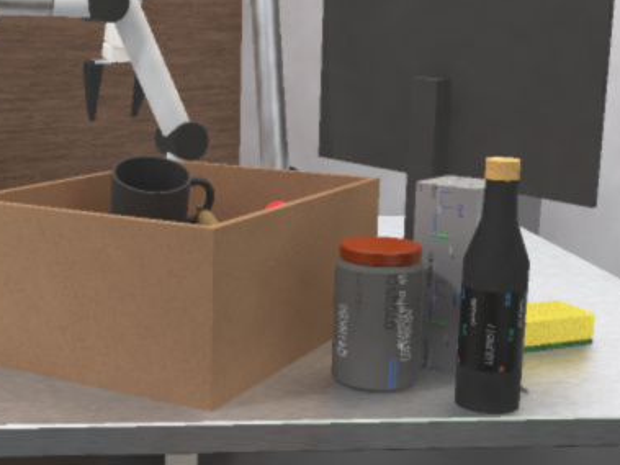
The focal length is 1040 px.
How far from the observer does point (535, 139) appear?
1.351m

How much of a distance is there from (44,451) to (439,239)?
0.438 metres

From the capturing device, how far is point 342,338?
1.011m

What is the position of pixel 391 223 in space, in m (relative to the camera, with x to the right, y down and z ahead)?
(0.150, -0.016, 1.930)

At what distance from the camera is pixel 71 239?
97.9 cm

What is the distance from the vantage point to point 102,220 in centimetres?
96.0

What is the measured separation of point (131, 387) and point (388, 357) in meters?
0.246

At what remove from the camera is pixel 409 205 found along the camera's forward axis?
1.524m

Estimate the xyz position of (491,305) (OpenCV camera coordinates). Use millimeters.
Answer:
(163, 66, 947)

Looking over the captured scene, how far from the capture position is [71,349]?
39.40 inches

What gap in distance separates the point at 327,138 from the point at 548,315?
644 millimetres

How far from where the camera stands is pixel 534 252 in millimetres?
1701

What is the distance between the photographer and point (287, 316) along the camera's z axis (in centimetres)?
106.8

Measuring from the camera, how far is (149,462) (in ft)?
8.386

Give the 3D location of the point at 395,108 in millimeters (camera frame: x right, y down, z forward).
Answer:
(127, -185, 1575)
